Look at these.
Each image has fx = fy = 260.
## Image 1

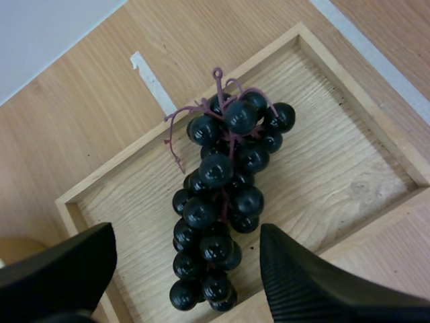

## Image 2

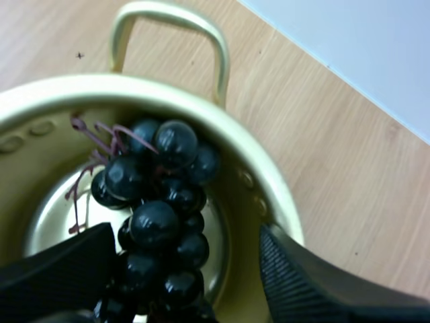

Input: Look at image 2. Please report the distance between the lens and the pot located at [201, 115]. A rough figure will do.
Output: About 11 centimetres.
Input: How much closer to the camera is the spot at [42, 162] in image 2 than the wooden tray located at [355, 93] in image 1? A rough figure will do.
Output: 5 centimetres.
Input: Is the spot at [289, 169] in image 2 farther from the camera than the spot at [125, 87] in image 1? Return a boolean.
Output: False
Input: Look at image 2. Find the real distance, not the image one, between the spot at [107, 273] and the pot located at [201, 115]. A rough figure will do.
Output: About 8 centimetres.
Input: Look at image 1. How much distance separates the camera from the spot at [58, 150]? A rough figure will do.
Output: About 27 centimetres.
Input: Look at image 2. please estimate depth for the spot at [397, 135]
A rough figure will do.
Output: About 22 centimetres.
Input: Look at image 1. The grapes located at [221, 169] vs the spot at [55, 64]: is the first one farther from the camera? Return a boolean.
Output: False
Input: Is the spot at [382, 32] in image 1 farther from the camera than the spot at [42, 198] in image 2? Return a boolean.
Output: True
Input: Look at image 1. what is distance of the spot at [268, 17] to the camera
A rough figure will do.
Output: About 24 centimetres.
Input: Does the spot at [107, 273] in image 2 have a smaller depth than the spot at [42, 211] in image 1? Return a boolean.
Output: True
